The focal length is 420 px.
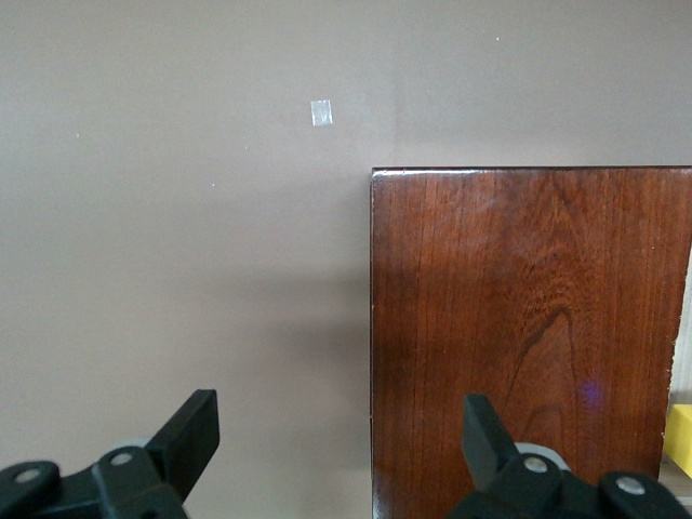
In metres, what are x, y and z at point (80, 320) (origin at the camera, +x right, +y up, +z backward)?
(-0.376, -0.079, -0.581)

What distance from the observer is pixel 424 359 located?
35.6cm

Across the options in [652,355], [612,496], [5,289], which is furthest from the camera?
[5,289]

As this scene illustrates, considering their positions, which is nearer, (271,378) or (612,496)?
(612,496)

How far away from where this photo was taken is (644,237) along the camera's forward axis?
331 millimetres

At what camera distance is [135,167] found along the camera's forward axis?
1.766 feet

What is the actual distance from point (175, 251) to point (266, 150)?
18.1 cm

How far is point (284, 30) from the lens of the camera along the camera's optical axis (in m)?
0.50

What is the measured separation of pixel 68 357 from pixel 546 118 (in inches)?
28.35

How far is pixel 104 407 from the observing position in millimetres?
605

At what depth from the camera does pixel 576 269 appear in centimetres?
33.8

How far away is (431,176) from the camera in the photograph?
32.7cm

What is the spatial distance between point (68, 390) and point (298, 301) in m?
0.37

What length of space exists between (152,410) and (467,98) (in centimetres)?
60.5

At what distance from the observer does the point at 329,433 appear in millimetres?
603

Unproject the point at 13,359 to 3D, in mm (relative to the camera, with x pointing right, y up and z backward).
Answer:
(-481, -136, -595)

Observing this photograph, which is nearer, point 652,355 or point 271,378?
point 652,355
